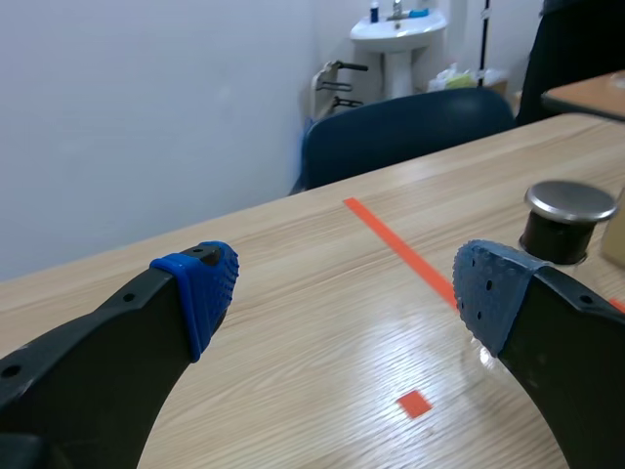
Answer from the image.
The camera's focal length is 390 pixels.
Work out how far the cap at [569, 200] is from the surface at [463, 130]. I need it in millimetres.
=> ~538 millimetres
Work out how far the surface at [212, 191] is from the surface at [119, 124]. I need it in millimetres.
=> ~370 millimetres
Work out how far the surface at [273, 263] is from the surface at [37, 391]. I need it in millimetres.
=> ~410 millimetres
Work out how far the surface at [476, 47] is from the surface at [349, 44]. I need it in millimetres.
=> ~824 millimetres
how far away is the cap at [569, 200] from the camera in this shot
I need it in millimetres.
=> Maybe 226 millimetres.
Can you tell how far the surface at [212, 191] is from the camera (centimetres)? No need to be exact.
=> Maybe 123 centimetres.
